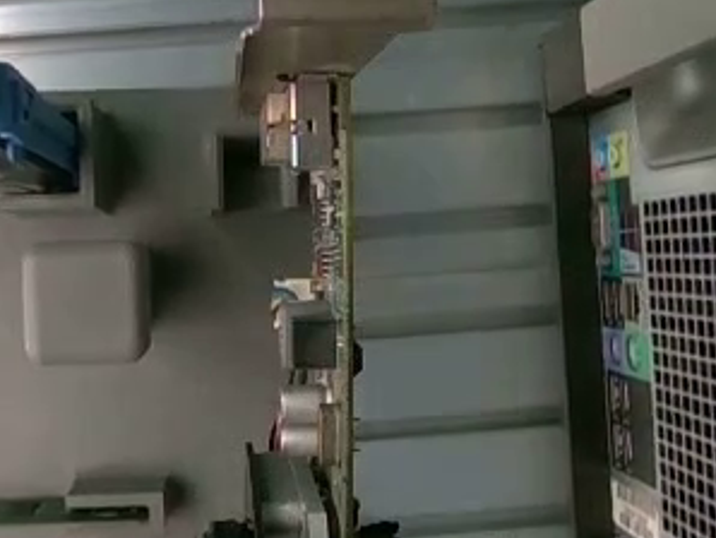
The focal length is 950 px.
1. How far back from the lens is the point at (164, 423)?
The point at (164, 423) has a depth from the camera of 35.9cm.
2. Distance of the point at (251, 145) from the lens?
The depth at the point at (251, 145) is 33.7cm.
3. Looking at this photo, what's the depth of the point at (397, 8)?
The distance from the camera to the point at (397, 8) is 13.3cm.
4. How far from the camera would you say the point at (260, 270) is?
The range from the camera to the point at (260, 270) is 36.3cm.
5. Find the distance between the point at (450, 311) and the camera.
In this image, the depth of the point at (450, 311) is roughly 37.8cm.
6. Is the point at (431, 306) less than 64cm away from where the picture was taken?
Yes
7. Compute the depth of the point at (481, 18) in camera coordinates.
The depth of the point at (481, 18) is 37.7cm.
